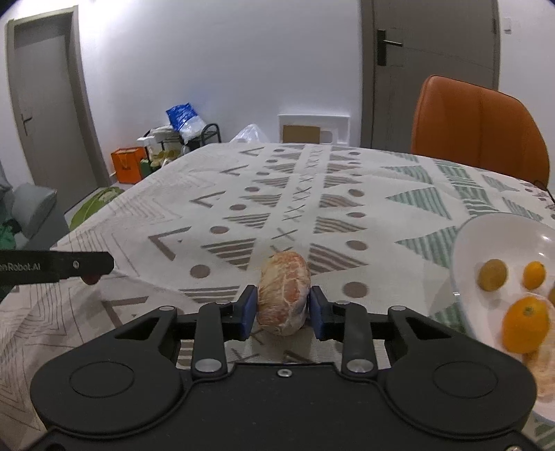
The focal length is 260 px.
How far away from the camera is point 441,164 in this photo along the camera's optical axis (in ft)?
1.193

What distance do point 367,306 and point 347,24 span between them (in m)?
1.589

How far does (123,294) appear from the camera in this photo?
18.3 centimetres

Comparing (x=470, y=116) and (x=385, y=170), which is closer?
(x=385, y=170)

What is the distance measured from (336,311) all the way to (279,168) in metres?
0.292

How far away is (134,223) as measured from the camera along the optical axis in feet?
0.873

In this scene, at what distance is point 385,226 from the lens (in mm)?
235

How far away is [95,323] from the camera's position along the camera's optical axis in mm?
156

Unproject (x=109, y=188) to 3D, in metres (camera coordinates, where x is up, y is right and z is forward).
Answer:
(0.406, -1.763, 2.146)

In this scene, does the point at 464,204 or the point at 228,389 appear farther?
the point at 464,204

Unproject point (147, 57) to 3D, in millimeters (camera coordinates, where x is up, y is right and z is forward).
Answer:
(1383, -1109, 1527)

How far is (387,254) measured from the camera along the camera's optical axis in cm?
20.4

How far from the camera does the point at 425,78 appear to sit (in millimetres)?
1155

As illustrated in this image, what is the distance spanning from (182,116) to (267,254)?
1.762m

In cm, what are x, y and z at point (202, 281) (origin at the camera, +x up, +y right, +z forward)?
(-4.2, -6.6, 19.7)

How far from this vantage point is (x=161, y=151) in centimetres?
184.7

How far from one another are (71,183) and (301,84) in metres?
2.267

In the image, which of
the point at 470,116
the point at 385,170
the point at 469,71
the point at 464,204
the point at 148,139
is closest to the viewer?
the point at 464,204

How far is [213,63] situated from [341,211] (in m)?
1.744

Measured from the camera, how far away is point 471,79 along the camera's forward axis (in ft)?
3.407

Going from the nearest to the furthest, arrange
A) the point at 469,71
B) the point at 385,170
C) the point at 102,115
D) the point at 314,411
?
the point at 314,411, the point at 385,170, the point at 469,71, the point at 102,115

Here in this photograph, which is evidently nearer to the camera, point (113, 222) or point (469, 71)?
point (113, 222)

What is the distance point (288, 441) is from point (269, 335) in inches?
4.93
